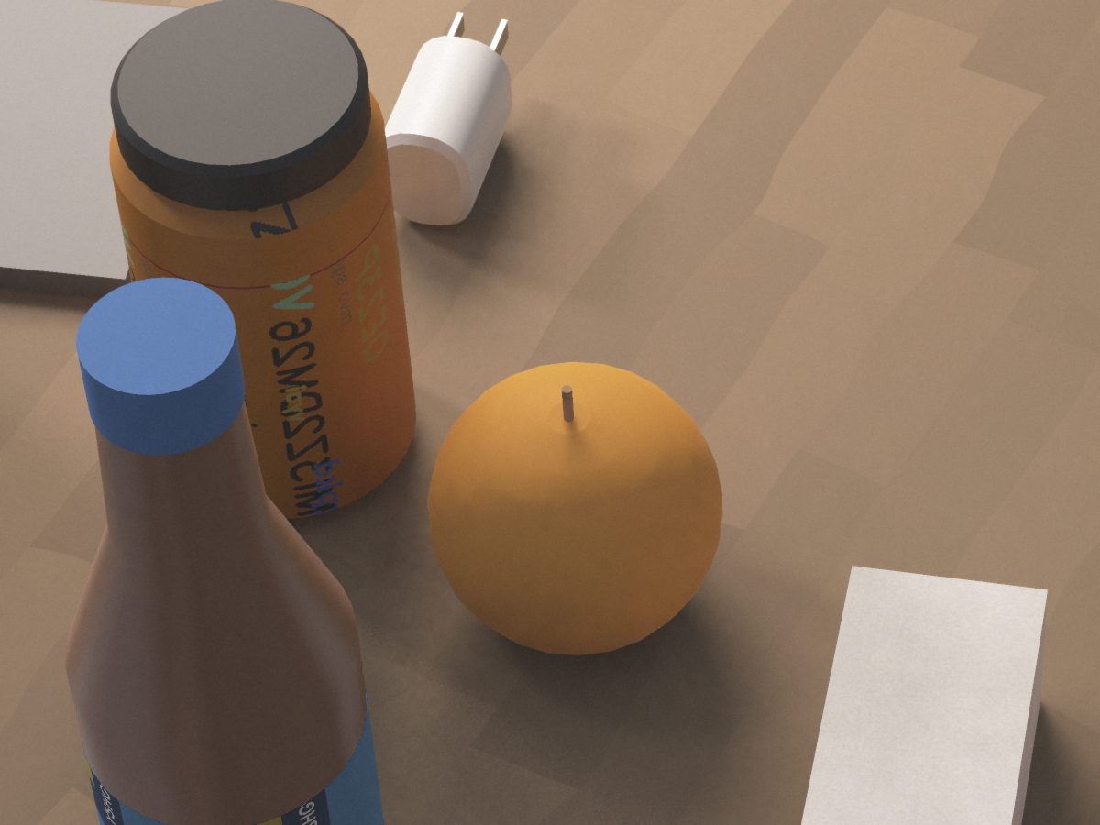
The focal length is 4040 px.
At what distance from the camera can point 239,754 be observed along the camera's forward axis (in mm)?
807

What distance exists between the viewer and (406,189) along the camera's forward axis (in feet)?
3.565

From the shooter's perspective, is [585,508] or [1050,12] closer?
[585,508]

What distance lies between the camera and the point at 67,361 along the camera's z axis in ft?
3.512

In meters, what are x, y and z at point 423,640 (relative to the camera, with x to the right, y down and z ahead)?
(-0.031, 0.056, 1.002)

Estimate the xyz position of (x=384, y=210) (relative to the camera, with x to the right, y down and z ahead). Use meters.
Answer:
(-0.040, -0.049, 0.974)

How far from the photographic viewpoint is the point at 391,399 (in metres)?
1.015

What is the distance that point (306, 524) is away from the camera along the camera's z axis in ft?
3.375

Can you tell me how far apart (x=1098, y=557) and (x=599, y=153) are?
0.194 m

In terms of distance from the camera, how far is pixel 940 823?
0.905m

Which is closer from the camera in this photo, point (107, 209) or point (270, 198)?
point (270, 198)

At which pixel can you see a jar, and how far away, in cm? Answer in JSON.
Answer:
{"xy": [276, 230], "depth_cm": 94.7}

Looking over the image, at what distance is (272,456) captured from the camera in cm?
100.4

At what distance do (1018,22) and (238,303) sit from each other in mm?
284

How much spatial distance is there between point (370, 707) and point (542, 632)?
0.170ft

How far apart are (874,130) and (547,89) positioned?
0.303 feet

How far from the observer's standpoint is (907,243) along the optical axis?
1.084 m

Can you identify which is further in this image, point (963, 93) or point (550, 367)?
point (963, 93)
